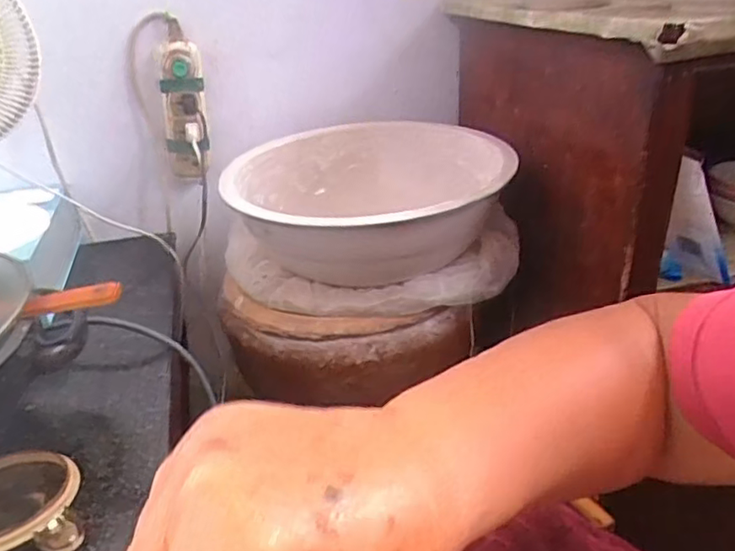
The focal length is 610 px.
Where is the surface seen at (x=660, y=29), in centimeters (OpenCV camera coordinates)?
(21.0, -17.7, 45.0)

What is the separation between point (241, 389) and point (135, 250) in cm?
25.1

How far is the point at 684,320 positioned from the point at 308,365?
43.1 cm

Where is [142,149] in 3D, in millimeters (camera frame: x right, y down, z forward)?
(-322, -180, 867)

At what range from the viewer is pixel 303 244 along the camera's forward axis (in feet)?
2.028

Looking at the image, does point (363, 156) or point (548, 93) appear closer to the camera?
point (548, 93)

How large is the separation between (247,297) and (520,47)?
399 mm

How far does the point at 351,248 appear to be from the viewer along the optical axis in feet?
2.015

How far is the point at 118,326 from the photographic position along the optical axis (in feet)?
2.055

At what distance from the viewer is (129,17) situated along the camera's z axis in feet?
2.589

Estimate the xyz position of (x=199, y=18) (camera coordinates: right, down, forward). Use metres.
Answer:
(-0.216, -0.331, 0.780)

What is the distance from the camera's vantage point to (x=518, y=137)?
2.430 feet

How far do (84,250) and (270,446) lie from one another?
0.751 meters

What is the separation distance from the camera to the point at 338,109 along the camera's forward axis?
1009 millimetres

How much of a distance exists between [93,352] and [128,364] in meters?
0.041

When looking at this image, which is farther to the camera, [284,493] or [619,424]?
[619,424]

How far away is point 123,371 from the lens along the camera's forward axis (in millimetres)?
601

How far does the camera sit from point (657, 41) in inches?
18.28

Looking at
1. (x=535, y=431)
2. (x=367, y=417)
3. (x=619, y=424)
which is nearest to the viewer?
(x=367, y=417)

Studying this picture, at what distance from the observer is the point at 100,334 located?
24.51 inches

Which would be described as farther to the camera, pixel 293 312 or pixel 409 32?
pixel 409 32

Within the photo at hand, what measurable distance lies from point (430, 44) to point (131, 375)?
568 mm

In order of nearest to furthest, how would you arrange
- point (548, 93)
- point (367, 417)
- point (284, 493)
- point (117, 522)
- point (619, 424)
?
point (284, 493) → point (367, 417) → point (619, 424) → point (117, 522) → point (548, 93)
